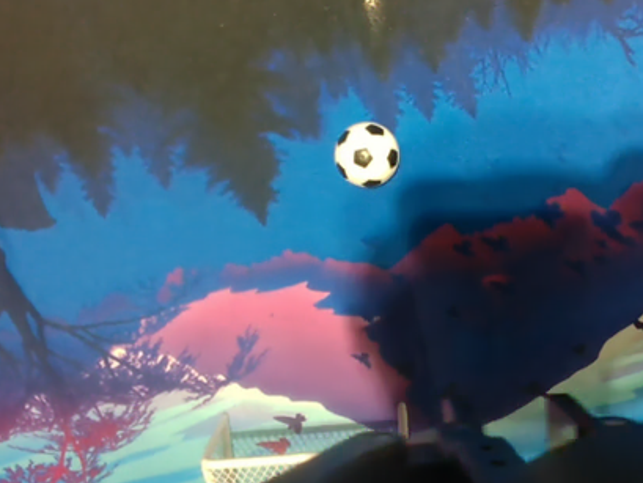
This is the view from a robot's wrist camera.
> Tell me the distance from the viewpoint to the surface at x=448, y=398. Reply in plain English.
Estimated at 0.439 meters.
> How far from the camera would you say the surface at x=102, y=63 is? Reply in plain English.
It's about 0.406 meters away.
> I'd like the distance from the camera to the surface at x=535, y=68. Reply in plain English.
Roughly 0.390 meters.
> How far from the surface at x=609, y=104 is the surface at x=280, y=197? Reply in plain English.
0.195 meters
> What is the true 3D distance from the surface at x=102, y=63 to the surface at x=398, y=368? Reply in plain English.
Somewhere around 0.244 meters.
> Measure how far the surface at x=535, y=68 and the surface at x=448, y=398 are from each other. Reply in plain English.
About 0.206 meters apart.
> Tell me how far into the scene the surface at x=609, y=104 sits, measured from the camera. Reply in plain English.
Close to 0.392 meters.
